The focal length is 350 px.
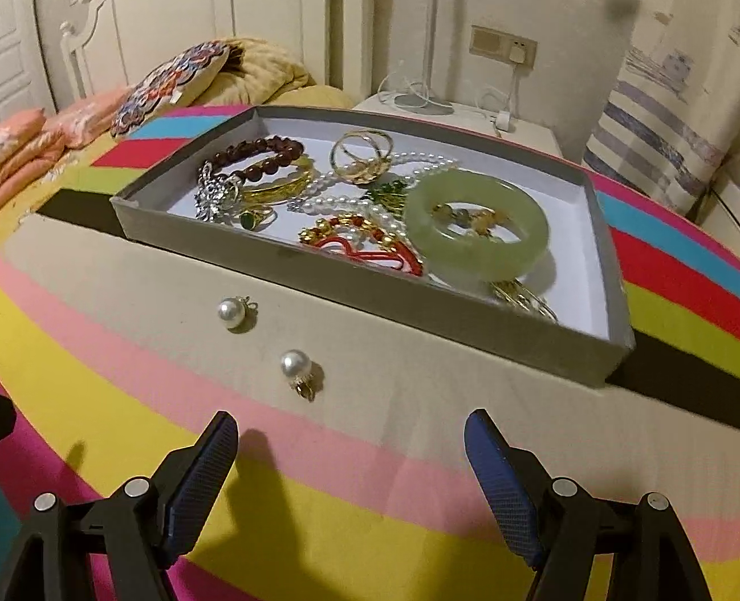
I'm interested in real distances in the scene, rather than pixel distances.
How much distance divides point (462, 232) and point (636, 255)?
0.490ft

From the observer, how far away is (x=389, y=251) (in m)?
0.18

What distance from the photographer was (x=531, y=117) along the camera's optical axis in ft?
2.67

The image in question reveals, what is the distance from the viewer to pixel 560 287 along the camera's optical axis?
0.17 metres

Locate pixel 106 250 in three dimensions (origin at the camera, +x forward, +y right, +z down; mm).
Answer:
(189, -178, -38)

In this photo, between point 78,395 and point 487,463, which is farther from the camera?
point 78,395

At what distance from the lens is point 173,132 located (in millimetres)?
329

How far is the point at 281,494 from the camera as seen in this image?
0.10m

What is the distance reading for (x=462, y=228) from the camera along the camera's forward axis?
20.1 centimetres

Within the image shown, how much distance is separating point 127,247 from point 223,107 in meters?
0.29

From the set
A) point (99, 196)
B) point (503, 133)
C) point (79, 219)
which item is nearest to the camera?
point (79, 219)

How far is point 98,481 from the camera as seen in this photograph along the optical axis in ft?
0.32

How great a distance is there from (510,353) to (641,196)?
1.003ft

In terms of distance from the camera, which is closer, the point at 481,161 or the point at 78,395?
the point at 78,395

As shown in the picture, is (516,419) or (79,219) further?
(79,219)

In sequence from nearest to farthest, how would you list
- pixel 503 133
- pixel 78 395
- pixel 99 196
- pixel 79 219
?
pixel 78 395
pixel 79 219
pixel 99 196
pixel 503 133

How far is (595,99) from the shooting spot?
69.1 cm

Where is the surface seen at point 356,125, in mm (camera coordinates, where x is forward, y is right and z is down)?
(264, -9, -145)

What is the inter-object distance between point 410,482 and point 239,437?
6.5 cm

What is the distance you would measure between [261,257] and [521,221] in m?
0.14

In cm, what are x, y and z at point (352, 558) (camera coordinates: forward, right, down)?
(9.2, -0.5, 8.3)

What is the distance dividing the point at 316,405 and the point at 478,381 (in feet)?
0.22

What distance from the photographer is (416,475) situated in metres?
0.11
